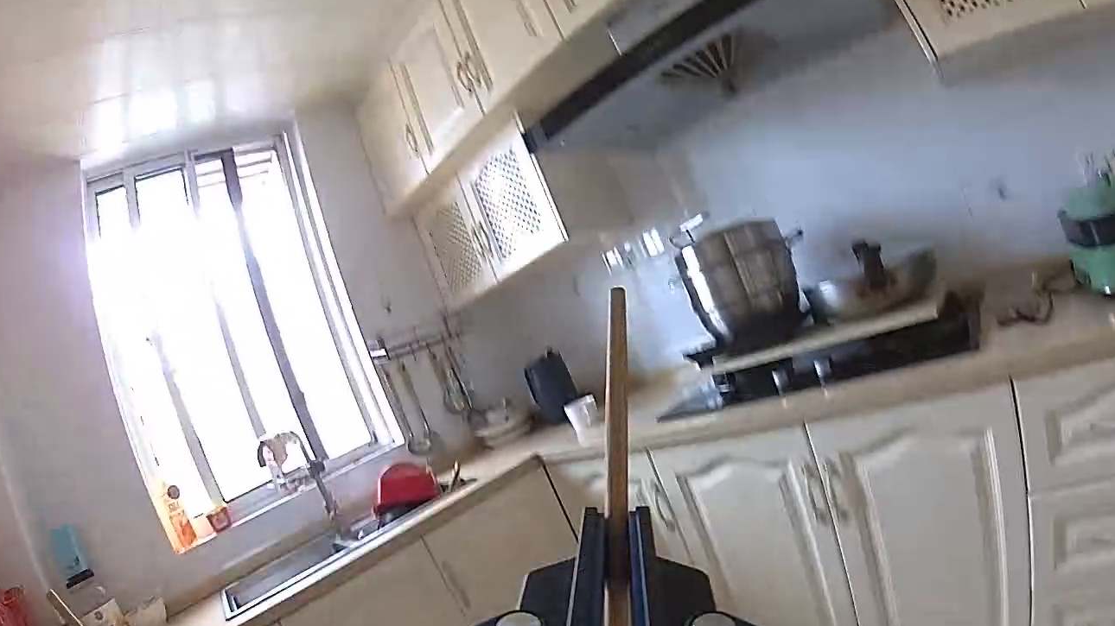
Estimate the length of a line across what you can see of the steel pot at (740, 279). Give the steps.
Physical span ≈ 28.3 cm
Opposite edges: (683, 285), (797, 281)
Span in pixels = √((797 - 683)² + (285 - 281)²) = 114 px
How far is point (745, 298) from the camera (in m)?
1.211
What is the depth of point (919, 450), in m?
0.840
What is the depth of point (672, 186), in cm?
161.1
